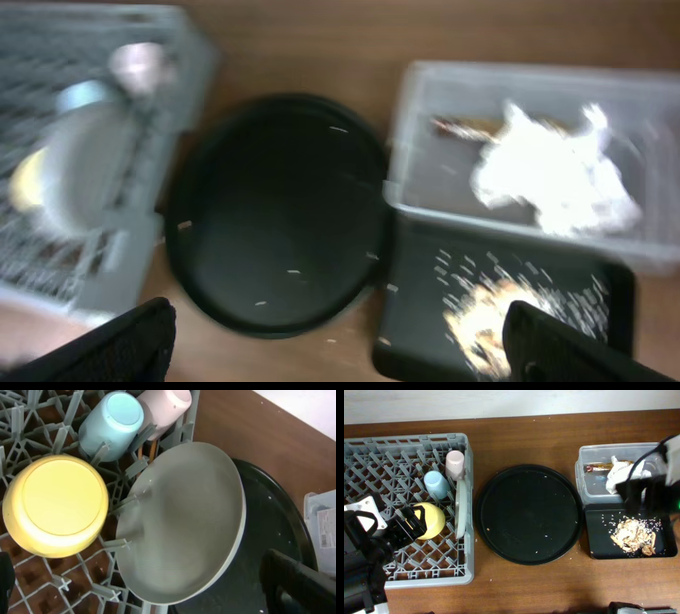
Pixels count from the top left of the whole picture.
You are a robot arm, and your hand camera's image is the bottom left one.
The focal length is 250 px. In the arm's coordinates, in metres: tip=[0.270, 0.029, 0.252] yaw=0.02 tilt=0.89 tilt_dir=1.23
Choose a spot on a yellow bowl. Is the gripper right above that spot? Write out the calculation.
Yellow bowl: at (55, 504)
Where the gripper would land: (54, 566)
Offset right in the image ≈ -0.017 m
Offset up in the image ≈ 0.058 m
Image right, in the arm's axes = (cos(yaw), sin(yaw)) = (cos(0.02), sin(0.02)) = (1.000, 0.020)
Image up, in the arm's axes = (-sin(yaw), cos(yaw)) = (-0.020, 1.000)
Move = offset right * image right + offset up * image up = -0.017 * (1.000, 0.020) + 0.058 * (-0.020, 1.000) = (-0.018, 0.058) m
Goal = tip + move = (0.270, 0.029) + (-0.018, 0.058) = (0.252, 0.087) m
Distance to move = sqrt((-0.018)^2 + 0.058^2) = 0.061 m
Lined up (within 0.02 m)? 0.061 >= 0.02, so no
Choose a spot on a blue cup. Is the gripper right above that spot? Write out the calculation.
Blue cup: at (113, 424)
Where the gripper would land: (54, 566)
Offset right in the image ≈ 0.035 m
Offset up in the image ≈ 0.158 m
Image right, in the arm's axes = (cos(yaw), sin(yaw)) = (cos(0.02), sin(0.02)) = (1.000, 0.020)
Image up, in the arm's axes = (-sin(yaw), cos(yaw)) = (-0.020, 1.000)
Move = offset right * image right + offset up * image up = 0.035 * (1.000, 0.020) + 0.158 * (-0.020, 1.000) = (0.032, 0.159) m
Goal = tip + move = (0.270, 0.029) + (0.032, 0.159) = (0.302, 0.188) m
Distance to move = sqrt(0.032^2 + 0.159^2) = 0.162 m
Lined up (within 0.02 m)? 0.162 >= 0.02, so no
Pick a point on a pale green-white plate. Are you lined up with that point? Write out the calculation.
Pale green-white plate: at (180, 522)
Where the gripper would land: (54, 566)
Offset right in the image ≈ 0.123 m
Offset up in the image ≈ 0.051 m
Image right, in the arm's axes = (cos(yaw), sin(yaw)) = (cos(0.02), sin(0.02)) = (1.000, 0.020)
Image up, in the arm's axes = (-sin(yaw), cos(yaw)) = (-0.020, 1.000)
Move = offset right * image right + offset up * image up = 0.123 * (1.000, 0.020) + 0.051 * (-0.020, 1.000) = (0.122, 0.053) m
Goal = tip + move = (0.270, 0.029) + (0.122, 0.053) = (0.392, 0.082) m
Distance to move = sqrt(0.122^2 + 0.053^2) = 0.133 m
Lined up (within 0.02 m)? 0.133 >= 0.02, so no
